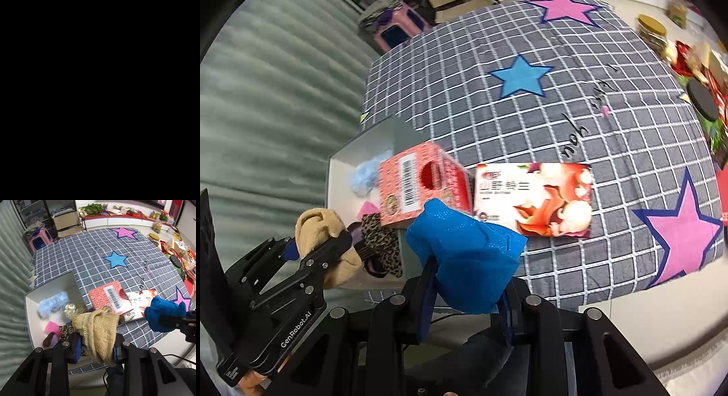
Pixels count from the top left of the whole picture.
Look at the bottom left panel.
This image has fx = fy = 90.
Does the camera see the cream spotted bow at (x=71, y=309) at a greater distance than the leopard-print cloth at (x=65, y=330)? Yep
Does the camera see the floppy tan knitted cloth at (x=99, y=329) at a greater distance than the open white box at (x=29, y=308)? Nope
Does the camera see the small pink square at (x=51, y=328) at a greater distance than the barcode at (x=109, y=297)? Yep
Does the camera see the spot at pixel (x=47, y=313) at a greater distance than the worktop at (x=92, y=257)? Nope
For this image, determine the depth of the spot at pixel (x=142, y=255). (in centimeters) ~44 centimeters
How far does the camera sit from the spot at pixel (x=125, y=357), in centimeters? ~6 centimeters
